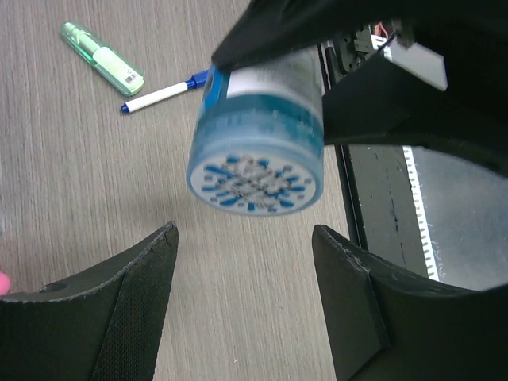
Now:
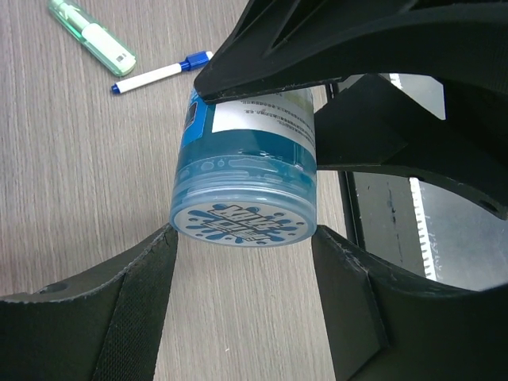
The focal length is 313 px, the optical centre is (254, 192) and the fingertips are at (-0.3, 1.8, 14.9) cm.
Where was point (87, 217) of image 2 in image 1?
[99, 233]
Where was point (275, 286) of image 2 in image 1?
[281, 297]
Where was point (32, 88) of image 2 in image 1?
[46, 110]
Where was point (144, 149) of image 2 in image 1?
[153, 166]
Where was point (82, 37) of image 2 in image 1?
[93, 60]
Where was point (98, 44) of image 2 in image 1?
[107, 66]
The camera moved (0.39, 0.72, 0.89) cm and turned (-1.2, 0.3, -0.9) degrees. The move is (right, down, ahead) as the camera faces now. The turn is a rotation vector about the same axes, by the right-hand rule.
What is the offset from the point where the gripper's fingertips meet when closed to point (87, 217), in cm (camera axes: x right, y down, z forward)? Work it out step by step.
Same point in image 1: (99, 233)
Lens distortion: small
Without the rotation = (99, 233) rotated by (1.2, -0.3, 0.9) degrees = (97, 224)
Disparity in x = 97 − 87 = 10 px
Pixels from centre = 97 − 254 = -157 px
Depth = (focal length × move right − pixels from centre × move ahead) ÷ disparity = (313 × 0.39 − (-157) × 0.89) ÷ 10 = (122.07 − (-139.73)) ÷ 10 = 261.8 ÷ 10 = 26.2 cm
Right of the camera ≈ -14.1 cm
Down from the camera ≈ 2.2 cm
Offset = (right, down, depth) − fingertips = (-14.1, 2.2, 26.2) − (-0.3, 1.8, 14.9) = (-13.8, 0.4, 11.3) cm
If I closed now, would that point be between the fingertips? no
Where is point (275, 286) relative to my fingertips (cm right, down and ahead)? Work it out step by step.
Same point in image 1: (281, 297)
Lens distortion: small
Without the rotation = (281, 297) rotated by (1.2, -0.3, 0.9) degrees = (278, 290)
Disparity in y = 290 − 286 = 4 px, too small to triangulate
Depth ≈ 34.2 cm
Right of the camera ≈ 2.2 cm
Down from the camera ≈ 10.4 cm
Offset = (right, down, depth) − fingertips = (2.2, 10.4, 34.2) − (-0.3, 1.8, 14.9) = (2.5, 8.6, 19.3) cm
If I closed now, would that point be between the fingertips? no
